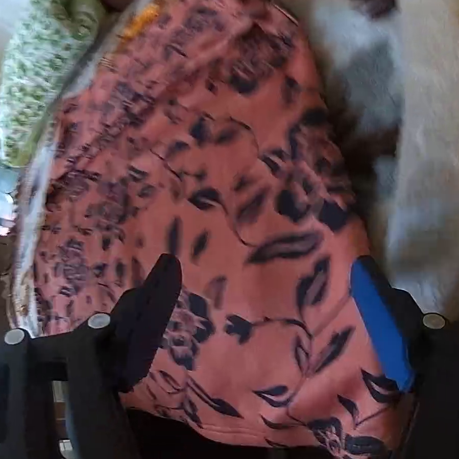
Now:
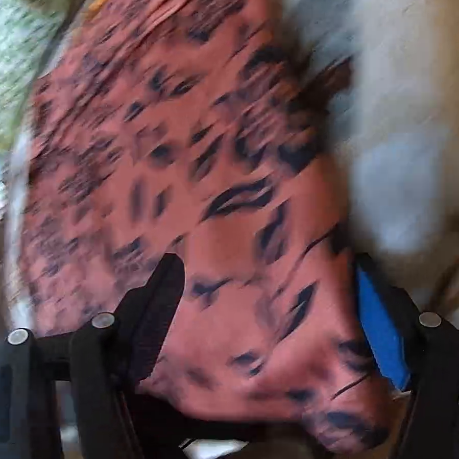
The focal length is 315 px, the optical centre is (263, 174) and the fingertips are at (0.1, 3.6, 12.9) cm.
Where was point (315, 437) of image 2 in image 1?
out of view
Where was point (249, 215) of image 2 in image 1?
[289, 264]
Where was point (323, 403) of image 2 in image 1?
[348, 430]
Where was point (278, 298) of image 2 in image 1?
[312, 339]
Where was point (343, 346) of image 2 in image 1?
[370, 381]
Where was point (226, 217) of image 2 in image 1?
[267, 265]
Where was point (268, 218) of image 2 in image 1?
[308, 269]
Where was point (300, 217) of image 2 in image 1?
[338, 270]
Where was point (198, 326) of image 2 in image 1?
[228, 360]
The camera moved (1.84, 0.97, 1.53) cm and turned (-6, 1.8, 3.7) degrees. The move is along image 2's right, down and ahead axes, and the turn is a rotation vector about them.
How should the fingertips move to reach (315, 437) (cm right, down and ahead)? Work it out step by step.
In image 1: out of view, so can't triangulate
Estimated depth ≈ 11.5 cm
Right of the camera ≈ 2.6 cm
Down from the camera ≈ 13.2 cm
Offset = (right, down, depth) − fingertips = (2.6, 13.2, 11.5) − (0.1, 3.6, 12.9) = (2.5, 9.6, -1.4) cm
If I closed now, would that point be between the fingertips? no
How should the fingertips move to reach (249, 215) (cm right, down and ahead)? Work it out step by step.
In image 1: (289, 264)
Lens distortion: small
Corrected for the turn = (289, 264) rotated by (6, -1.8, -3.7) degrees = (283, 228)
Disparity in x = 283 − 249 = 34 px
Pixels from centre = 283 − 263 = 20 px
Depth = (focal length × move right − pixels from centre × move ahead) / disparity = (315 × 1.84 − 20 × 1.53) / 34 = (579.6 − 30.6) / 34 = 549 / 34 = 16.1 cm
Right of the camera = (x − centre x) × depth / focal length = (249 − 263) × 16.1 / 315 = -0.7 cm
Down from the camera = (y − centre y) × depth / focal length = (215 − 174) × 16.1 / 315 = 2.1 cm
Offset = (right, down, depth) − fingertips = (-0.7, 2.1, 16.1) − (0.1, 3.6, 12.9) = (-0.8, -1.5, 3.2) cm
If I closed now, would that point be between the fingertips? no
